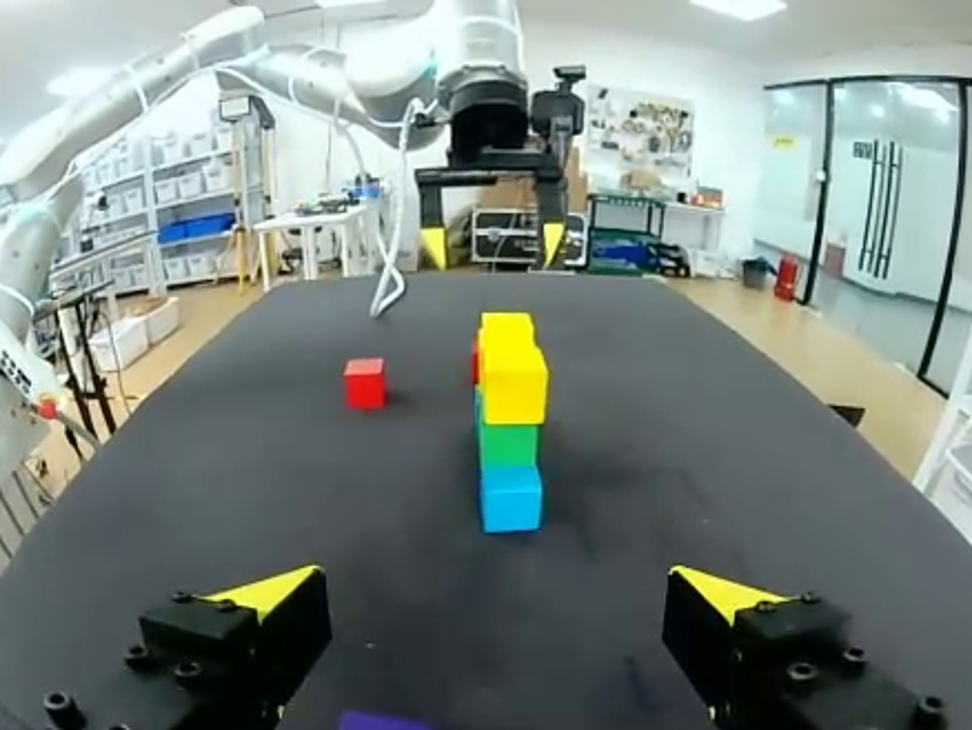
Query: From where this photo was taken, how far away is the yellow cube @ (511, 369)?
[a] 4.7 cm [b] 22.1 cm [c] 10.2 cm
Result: b
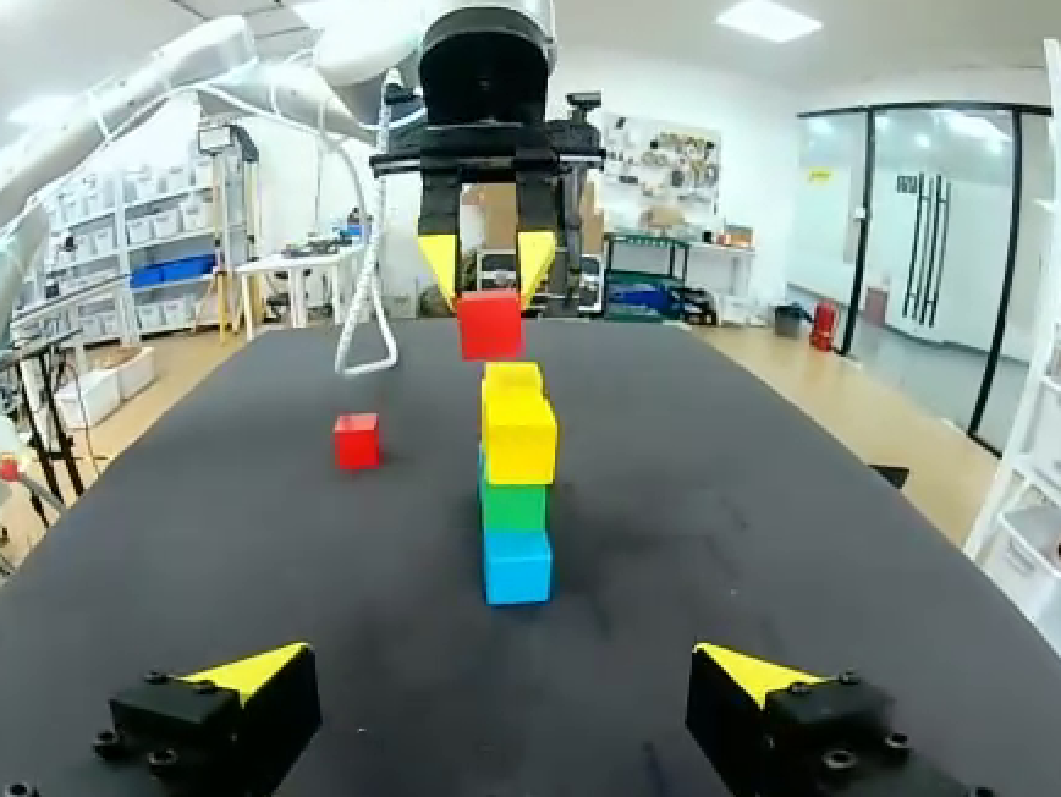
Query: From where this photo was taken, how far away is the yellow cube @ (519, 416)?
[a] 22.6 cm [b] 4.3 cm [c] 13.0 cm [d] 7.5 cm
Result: a
